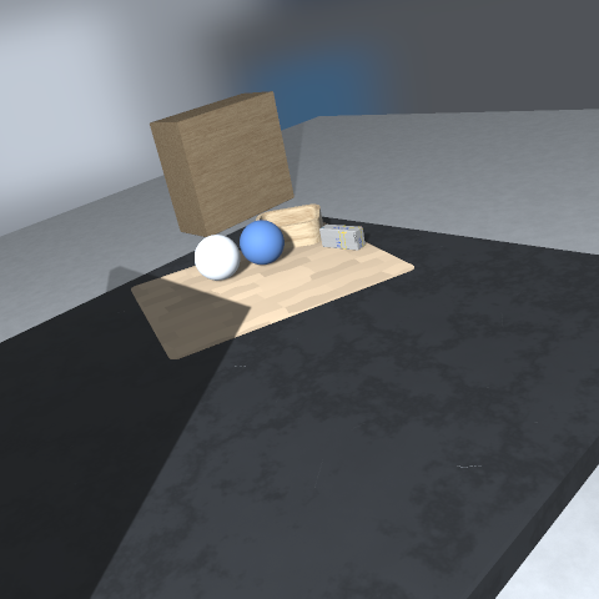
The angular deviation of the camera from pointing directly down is 65°.
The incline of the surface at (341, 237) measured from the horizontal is 89°.
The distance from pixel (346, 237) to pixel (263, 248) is 10.5 cm.
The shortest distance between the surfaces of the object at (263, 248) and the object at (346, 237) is 4.8 cm.
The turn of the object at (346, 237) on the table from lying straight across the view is 38°.
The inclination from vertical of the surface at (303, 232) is 0°.
